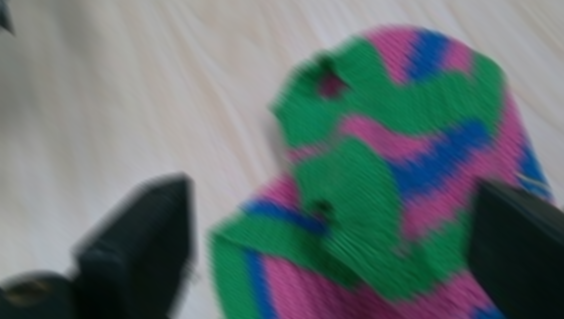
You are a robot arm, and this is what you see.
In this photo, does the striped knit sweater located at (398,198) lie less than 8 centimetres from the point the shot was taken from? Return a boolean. False
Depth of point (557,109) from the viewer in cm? 20.5 centimetres.
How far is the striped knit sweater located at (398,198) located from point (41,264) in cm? 17.8 centimetres.
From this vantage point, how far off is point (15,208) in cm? 21.3 centimetres.
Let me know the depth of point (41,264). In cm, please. 20.0 centimetres.
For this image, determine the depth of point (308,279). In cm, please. 18.2 centimetres.
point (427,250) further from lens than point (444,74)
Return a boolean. False
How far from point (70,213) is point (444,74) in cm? 19.3 centimetres.
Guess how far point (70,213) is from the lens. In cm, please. 20.9 centimetres.
